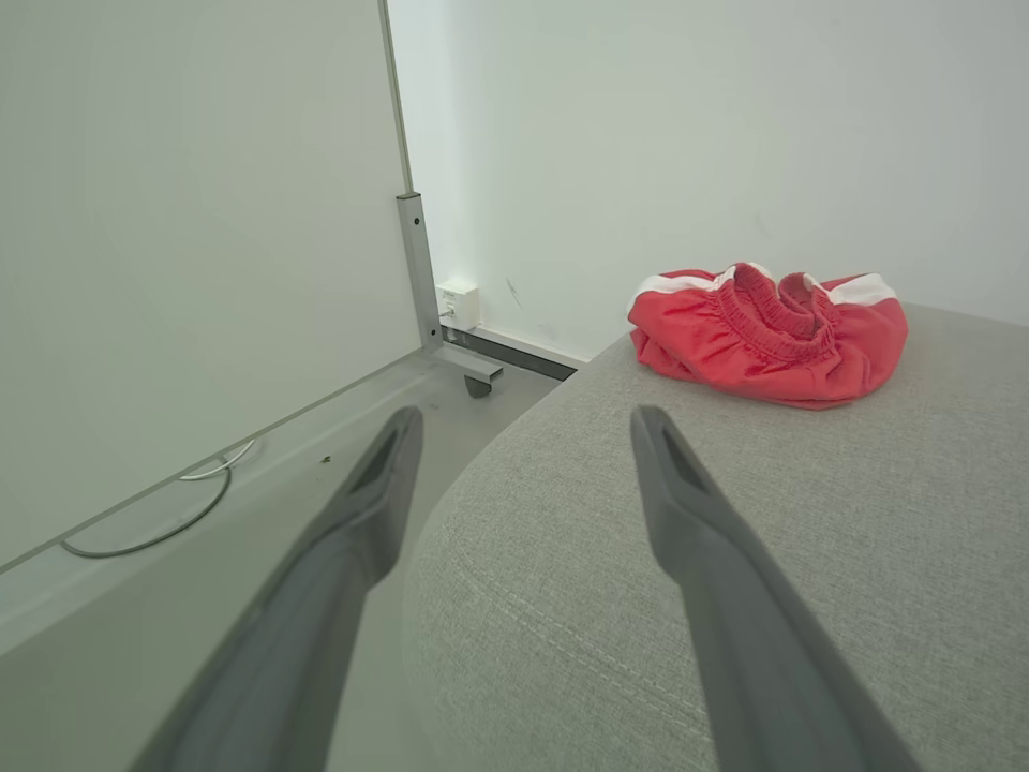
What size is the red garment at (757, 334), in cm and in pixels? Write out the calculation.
True span ≈ 18.5 cm
Edges: (635, 324), (902, 346)
Apparent span = sqrt((902 - 635)^2 + (346 - 324)^2) = 268 px
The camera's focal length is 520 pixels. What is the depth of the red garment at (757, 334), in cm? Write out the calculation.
Depth = focal length * true span / apparent span = 520 * 18.5 / 268 = 35.9 cm
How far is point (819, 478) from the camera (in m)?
0.292
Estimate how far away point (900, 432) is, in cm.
31.2
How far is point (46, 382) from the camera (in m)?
0.588
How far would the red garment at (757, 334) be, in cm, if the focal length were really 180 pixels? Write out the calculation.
Depth = focal length * true span / apparent span = 180 * 18.5 / 268 = 12.4 cm
